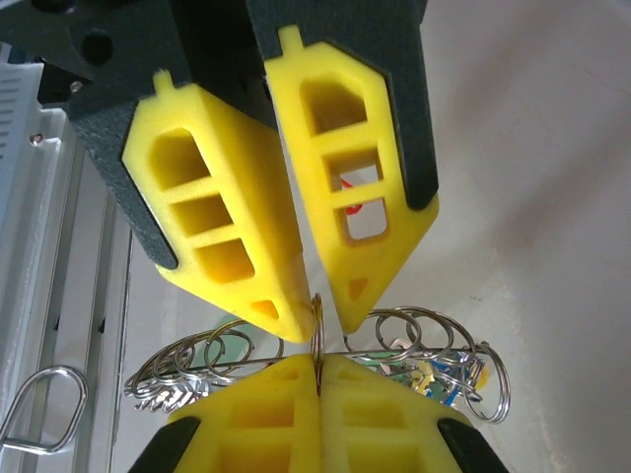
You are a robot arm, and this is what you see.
Which of these is closer to the viewer: the spot at (196, 72) or the spot at (581, 95)?
1. the spot at (196, 72)
2. the spot at (581, 95)
1. the spot at (196, 72)
how far away is the spot at (555, 371) from the camera in this shot
1. 486 mm
2. 113 mm
3. 54 mm
4. 234 mm
4. 234 mm
What's the distance between the spot at (41, 367) and the spot at (304, 433)?
1. 542 mm
2. 250 mm
3. 2558 mm
4. 1178 mm
2. 250 mm
Does the camera see the spot at (33, 66) at a greater distance than the spot at (41, 367)?
1. Yes
2. No
1. Yes
I want to know how far the spot at (304, 433) is from the camera.
1. 18 mm
2. 10 mm
3. 60 mm
4. 33 mm
3. 60 mm
Find the distance between the spot at (196, 72) and the spot at (380, 18).
1. 68 mm
2. 18 mm
3. 134 mm
4. 35 mm
4. 35 mm
Estimate how far from the lens the spot at (380, 18) is.
1. 64 mm
2. 547 mm
3. 130 mm
4. 267 mm
1. 64 mm
